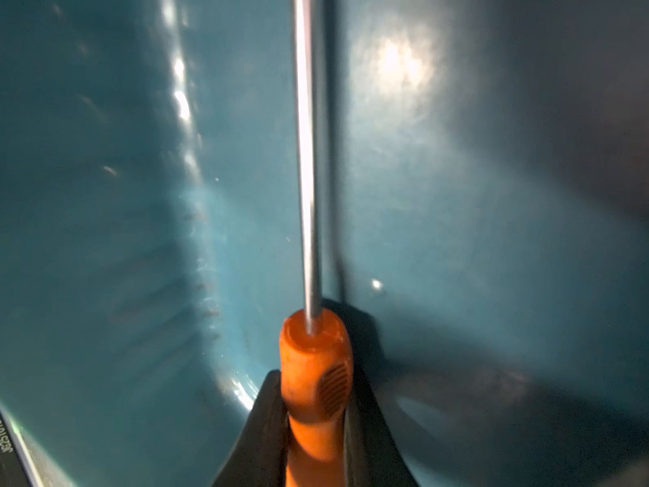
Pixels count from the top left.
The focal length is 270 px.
Is the separation between the storage box at pixel 76,212 and the camera under 3 centimeters?

no

Is there an orange-handled screwdriver in view?

yes

